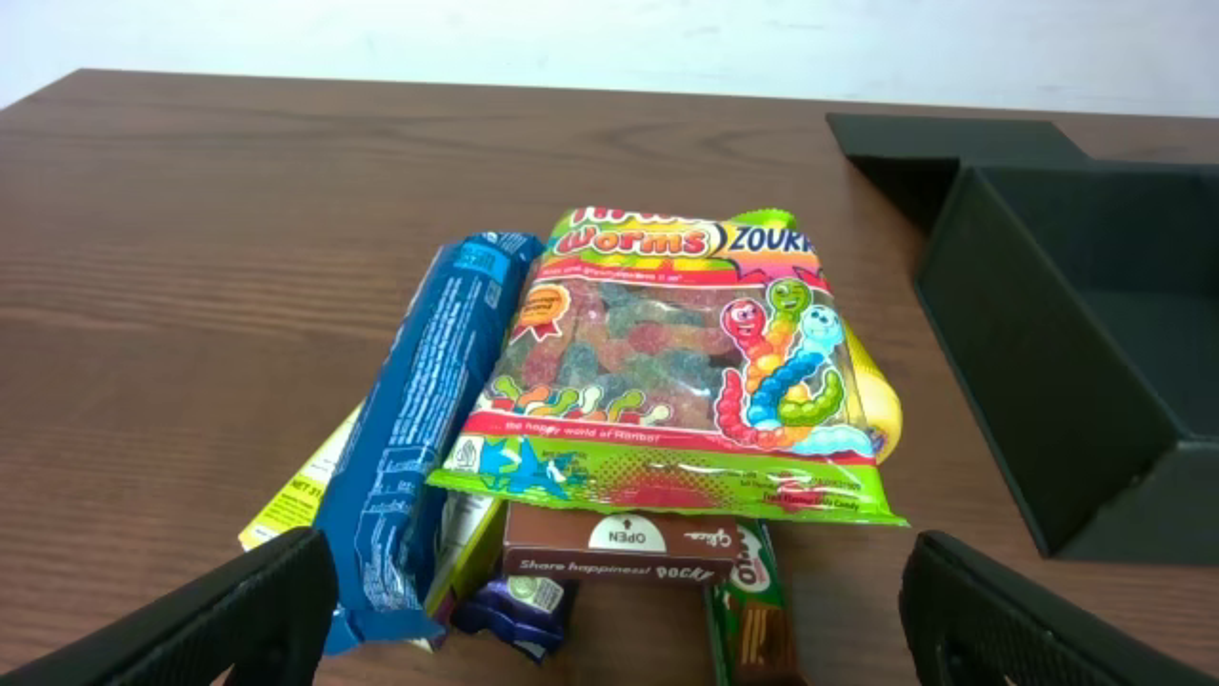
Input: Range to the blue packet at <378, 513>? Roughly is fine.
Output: Around 7 inches
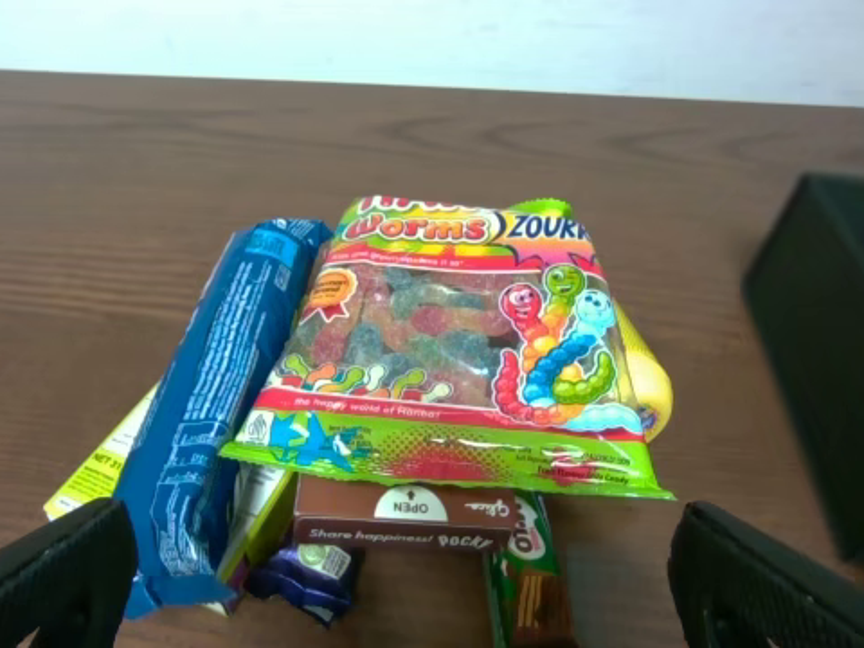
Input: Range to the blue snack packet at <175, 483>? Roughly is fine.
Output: Around 7 inches
